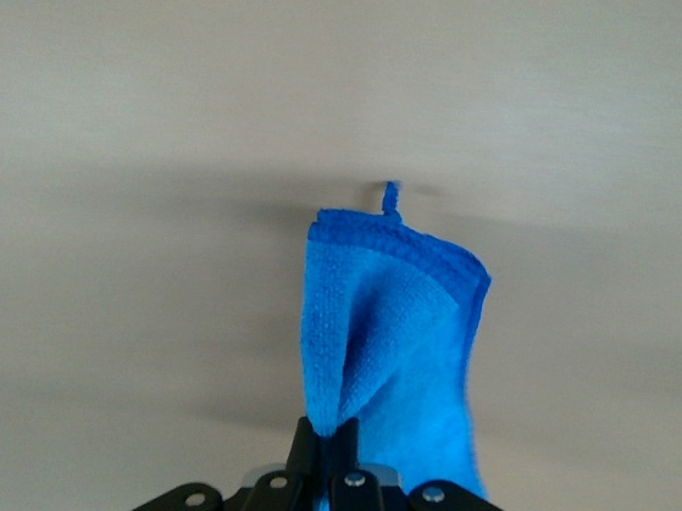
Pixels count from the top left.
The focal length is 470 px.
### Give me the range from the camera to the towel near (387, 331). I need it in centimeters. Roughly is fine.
About 15 cm.

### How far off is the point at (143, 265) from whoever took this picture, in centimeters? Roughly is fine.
About 33 cm.

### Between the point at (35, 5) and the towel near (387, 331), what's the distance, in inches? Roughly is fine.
About 12 in.

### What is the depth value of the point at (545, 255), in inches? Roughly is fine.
About 11 in.

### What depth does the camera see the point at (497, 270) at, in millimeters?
About 288 mm.

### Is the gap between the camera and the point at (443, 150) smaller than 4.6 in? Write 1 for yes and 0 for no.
0

